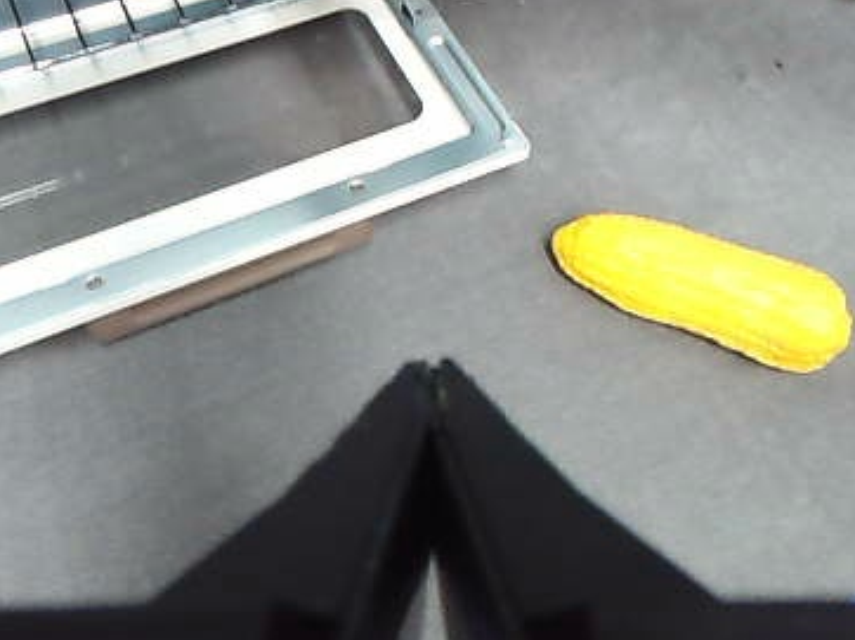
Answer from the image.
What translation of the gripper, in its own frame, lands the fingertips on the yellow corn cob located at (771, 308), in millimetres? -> Right: 146 mm, down: 144 mm, forward: 310 mm.
